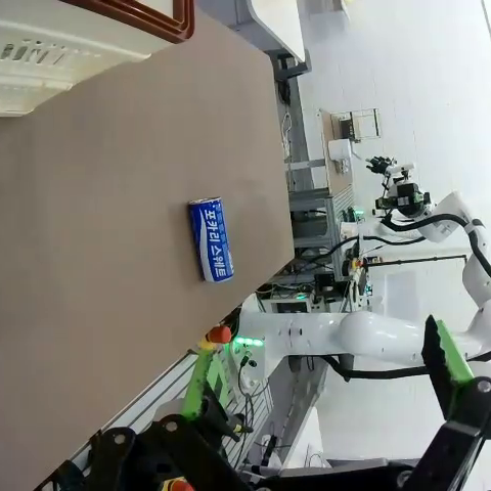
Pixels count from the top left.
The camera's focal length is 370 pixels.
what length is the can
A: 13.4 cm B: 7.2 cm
A
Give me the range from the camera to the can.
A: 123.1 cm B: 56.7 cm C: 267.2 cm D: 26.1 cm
B
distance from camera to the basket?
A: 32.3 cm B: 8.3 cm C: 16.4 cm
C
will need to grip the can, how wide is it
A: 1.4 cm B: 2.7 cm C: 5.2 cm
C
